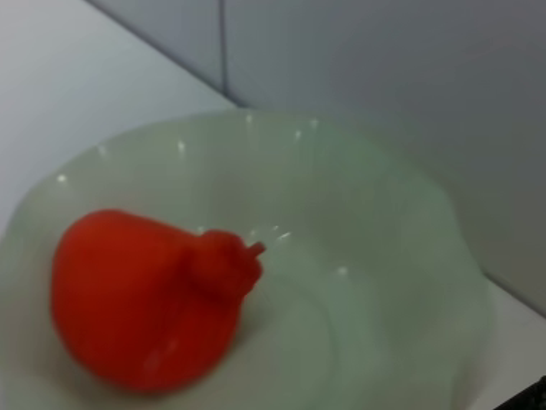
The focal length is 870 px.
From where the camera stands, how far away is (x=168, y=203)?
1.436 ft

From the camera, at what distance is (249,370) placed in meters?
0.40

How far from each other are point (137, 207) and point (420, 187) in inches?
5.42

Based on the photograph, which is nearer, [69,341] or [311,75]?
[69,341]

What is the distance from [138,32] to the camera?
0.58 meters

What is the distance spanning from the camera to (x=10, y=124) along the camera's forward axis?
51.9 centimetres

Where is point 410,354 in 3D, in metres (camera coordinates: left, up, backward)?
(-0.061, -0.067, -0.389)

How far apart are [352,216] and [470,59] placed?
103 mm

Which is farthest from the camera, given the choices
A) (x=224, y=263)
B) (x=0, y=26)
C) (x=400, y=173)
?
(x=0, y=26)

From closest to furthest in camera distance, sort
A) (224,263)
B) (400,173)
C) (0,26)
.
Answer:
(224,263)
(400,173)
(0,26)

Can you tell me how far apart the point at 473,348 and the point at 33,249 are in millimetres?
193

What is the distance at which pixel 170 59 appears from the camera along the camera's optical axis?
563 millimetres

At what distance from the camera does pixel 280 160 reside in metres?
0.44

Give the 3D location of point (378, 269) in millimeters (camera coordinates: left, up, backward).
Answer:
(-51, -32, -422)

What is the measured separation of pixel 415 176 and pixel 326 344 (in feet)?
0.29

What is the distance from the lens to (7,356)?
35.6cm

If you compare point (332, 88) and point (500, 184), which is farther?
point (332, 88)

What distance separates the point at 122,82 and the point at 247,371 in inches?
8.80

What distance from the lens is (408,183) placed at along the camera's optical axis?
1.349 ft

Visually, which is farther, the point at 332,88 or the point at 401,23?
the point at 332,88

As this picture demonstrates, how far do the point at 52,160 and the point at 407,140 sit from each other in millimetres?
202

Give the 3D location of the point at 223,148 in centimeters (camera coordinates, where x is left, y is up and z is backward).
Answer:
(2.5, 2.8, -44.1)

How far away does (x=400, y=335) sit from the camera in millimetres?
400
